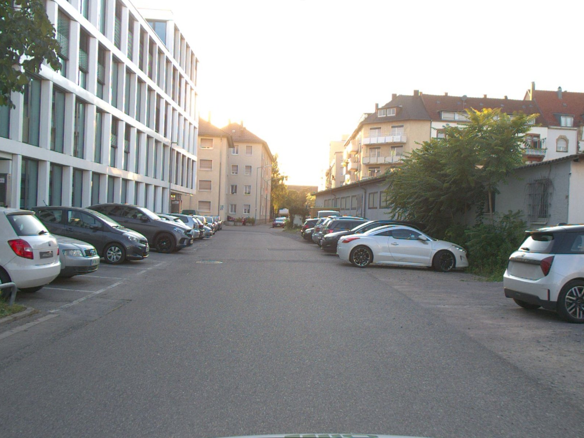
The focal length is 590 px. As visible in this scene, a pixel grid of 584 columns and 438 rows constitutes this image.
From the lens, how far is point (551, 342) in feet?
24.1

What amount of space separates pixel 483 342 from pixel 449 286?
6.32 meters

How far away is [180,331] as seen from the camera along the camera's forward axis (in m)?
7.72

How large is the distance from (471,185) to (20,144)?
57.5ft

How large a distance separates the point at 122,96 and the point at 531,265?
3205 centimetres

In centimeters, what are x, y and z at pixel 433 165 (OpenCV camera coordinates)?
(540, -192, 2235)

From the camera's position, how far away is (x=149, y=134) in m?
43.6

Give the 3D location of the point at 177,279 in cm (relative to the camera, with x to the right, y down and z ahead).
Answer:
(-268, 134, 1389)

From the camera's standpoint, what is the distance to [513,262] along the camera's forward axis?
1023 centimetres

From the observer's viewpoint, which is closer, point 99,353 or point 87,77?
point 99,353

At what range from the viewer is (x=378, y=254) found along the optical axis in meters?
18.6

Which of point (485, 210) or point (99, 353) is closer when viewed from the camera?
point (99, 353)

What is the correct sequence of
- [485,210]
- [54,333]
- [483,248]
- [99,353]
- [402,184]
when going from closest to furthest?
[99,353] < [54,333] < [483,248] < [485,210] < [402,184]

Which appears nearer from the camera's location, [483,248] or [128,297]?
[128,297]

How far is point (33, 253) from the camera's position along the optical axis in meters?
9.56

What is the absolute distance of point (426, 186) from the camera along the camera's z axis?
22025 millimetres

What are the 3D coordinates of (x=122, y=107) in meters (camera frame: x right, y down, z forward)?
(-10.63, -6.62, 37.01)

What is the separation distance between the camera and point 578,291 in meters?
8.86

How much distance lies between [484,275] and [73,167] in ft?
67.4

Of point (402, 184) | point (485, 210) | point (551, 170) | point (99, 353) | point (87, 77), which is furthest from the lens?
point (87, 77)

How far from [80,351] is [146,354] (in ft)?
2.62

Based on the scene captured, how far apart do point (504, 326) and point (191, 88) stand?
5590 cm

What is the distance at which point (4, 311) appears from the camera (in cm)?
812
